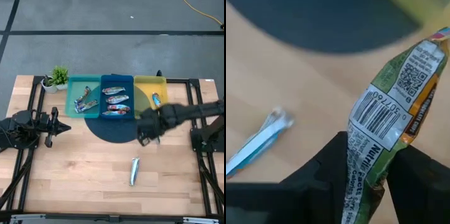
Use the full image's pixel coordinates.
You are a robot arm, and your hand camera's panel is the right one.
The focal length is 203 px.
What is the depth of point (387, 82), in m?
0.085
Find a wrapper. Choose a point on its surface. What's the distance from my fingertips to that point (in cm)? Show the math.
Where the fingertips would meet: at (362, 144), depth ≈ 10.9 cm
Wrapper: at (371, 155), depth ≈ 8.3 cm
Ahead = object depth − fingertip depth = 8.3 − 10.9 = -2.6 cm
Right of the fingertips ≈ 0.1 cm
Down from the fingertips ≈ 0.1 cm
Distance = √(ahead² + right² + down²) = √((-2.6)² + 0.1² + 0.1²) = 2.6 cm
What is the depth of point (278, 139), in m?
0.311
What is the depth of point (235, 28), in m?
0.281
